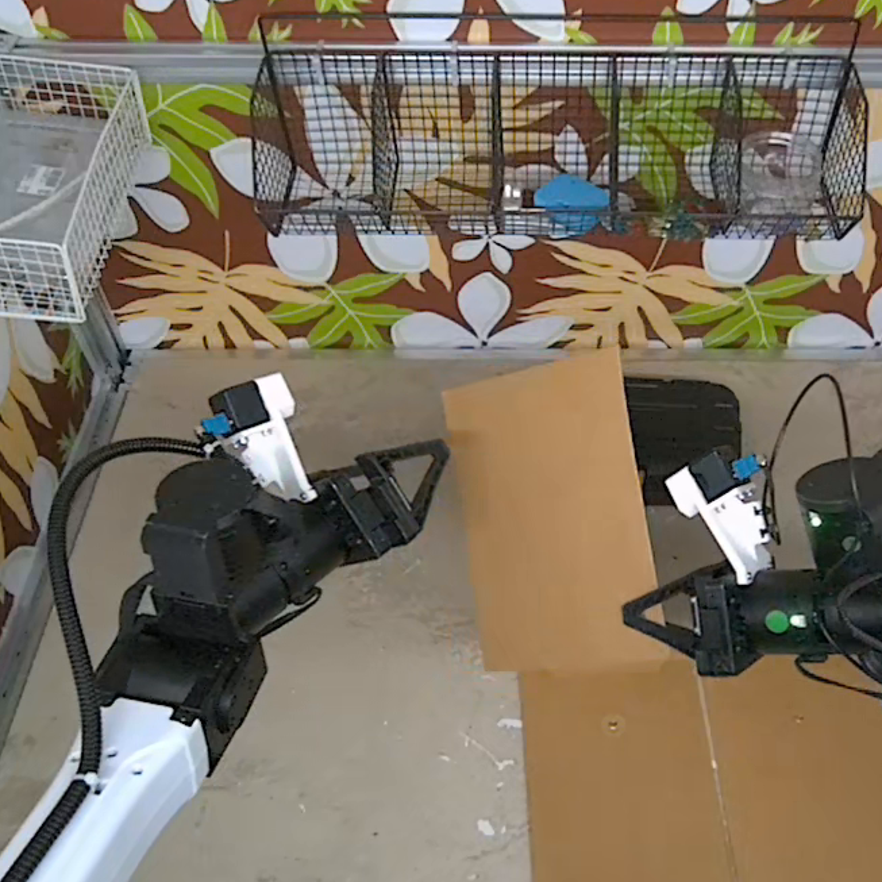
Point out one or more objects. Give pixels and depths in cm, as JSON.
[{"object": "blue item in basket", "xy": [577, 204], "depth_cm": 95.5}, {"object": "black wire basket", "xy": [386, 124], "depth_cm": 98.6}]
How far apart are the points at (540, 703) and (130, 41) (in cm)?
74.8
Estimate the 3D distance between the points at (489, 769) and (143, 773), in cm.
44.0
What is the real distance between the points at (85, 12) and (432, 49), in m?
0.327
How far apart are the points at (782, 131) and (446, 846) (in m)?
0.737
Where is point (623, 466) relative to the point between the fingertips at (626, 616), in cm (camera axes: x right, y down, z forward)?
-0.3, -11.1, -0.8
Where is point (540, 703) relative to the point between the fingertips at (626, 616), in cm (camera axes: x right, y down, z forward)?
-6.2, 11.8, 21.4
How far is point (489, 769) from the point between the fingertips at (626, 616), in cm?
26.7
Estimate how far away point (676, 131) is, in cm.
99.1
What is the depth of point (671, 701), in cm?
95.0
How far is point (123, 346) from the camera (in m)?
1.256
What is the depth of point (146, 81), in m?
0.949
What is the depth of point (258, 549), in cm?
61.5
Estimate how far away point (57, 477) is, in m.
1.162
